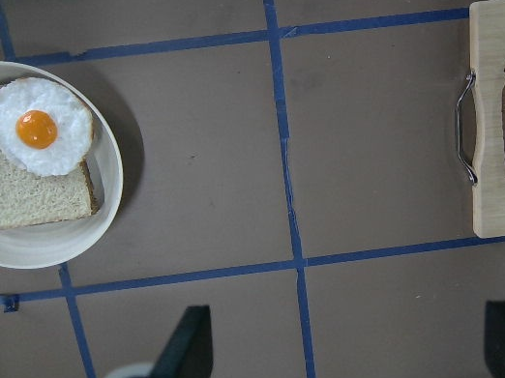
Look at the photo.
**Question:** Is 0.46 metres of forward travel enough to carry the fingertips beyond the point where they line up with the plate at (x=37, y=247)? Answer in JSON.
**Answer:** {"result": true}

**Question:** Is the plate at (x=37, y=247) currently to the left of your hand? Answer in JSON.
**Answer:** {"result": true}

